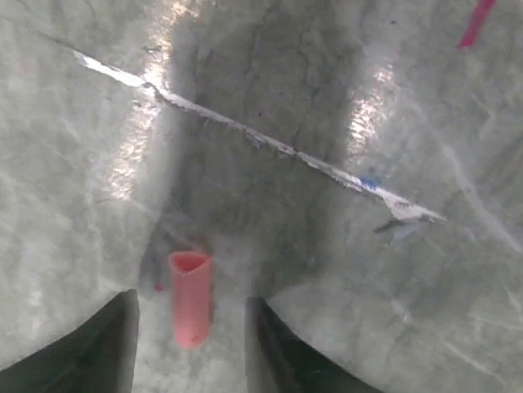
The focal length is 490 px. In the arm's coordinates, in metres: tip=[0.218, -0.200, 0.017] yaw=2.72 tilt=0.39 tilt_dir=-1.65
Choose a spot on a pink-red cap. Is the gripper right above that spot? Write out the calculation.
Pink-red cap: at (190, 289)
Spot straight below the gripper: (194, 298)
Gap right in the picture ≈ -0.001 m
Gap up in the picture ≈ 0.004 m
Picture right, in the arm's axes = (cos(yaw), sin(yaw)) = (cos(2.72), sin(2.72)) = (-0.912, 0.409)
Picture up, in the arm's axes = (-sin(yaw), cos(yaw)) = (-0.409, -0.912)
Move = gap right × picture right + gap up × picture up = -0.001 × (-0.912, 0.409) + 0.004 × (-0.409, -0.912) = (-0.001, -0.004) m
New position = tip + move = (0.218, -0.200) + (-0.001, -0.004) = (0.217, -0.204) m
Length of the move = √((-0.001)² + (-0.004)²) = 0.004 m
Lined up (within 0.02 m)? 0.004 < 0.02, so yes
